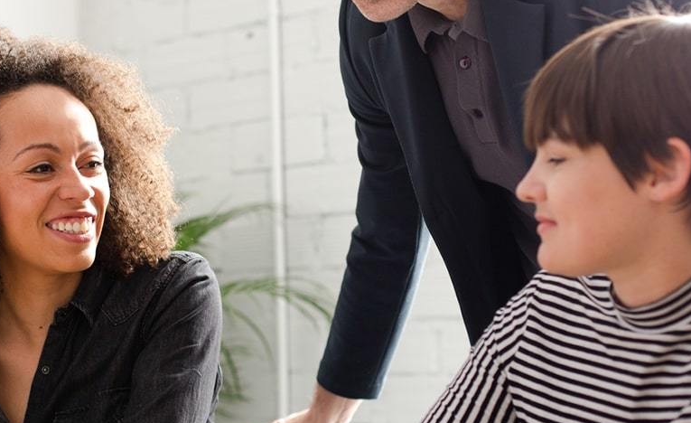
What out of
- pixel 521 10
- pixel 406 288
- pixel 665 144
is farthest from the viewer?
pixel 406 288

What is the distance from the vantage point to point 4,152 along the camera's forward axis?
6.24 feet

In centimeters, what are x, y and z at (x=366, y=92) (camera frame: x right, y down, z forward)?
(3, -18, 203)

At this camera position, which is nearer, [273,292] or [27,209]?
[27,209]

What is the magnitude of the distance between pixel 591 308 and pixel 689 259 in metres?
0.13

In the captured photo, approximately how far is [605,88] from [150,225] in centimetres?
97

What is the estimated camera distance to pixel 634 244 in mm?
1118

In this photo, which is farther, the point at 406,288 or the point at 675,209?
the point at 406,288

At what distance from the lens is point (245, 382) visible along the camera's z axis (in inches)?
138

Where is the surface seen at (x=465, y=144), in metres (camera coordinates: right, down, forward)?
(0.17, -0.09, 1.86)

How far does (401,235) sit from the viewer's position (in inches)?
80.9

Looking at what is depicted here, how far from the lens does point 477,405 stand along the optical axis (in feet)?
4.18

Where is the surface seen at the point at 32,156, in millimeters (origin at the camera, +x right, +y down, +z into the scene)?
(-447, -78, 1871)

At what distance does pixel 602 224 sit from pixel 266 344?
7.92 feet

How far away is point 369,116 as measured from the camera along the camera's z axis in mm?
2050

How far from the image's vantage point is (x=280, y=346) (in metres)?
3.43

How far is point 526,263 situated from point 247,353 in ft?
5.54

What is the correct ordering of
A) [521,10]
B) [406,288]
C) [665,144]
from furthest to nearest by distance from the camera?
1. [406,288]
2. [521,10]
3. [665,144]

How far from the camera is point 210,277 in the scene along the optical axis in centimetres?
188

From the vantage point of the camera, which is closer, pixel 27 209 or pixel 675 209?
pixel 675 209

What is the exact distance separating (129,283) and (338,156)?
1.56m

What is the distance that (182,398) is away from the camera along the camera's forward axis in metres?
1.69

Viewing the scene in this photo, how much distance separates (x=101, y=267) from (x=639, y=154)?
1.00 meters
